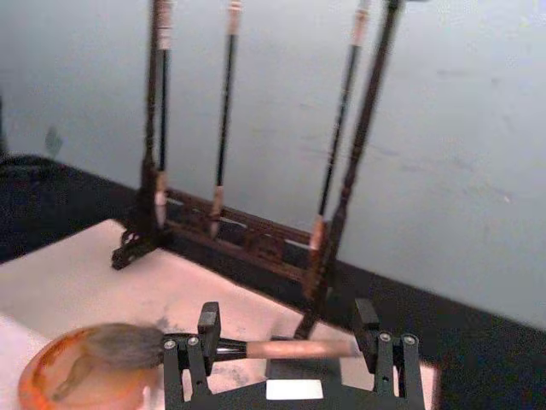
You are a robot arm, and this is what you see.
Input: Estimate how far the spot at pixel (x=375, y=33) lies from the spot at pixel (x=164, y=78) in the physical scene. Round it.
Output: 0.27 m
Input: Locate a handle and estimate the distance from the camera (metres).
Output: (x=290, y=349), 0.27 m
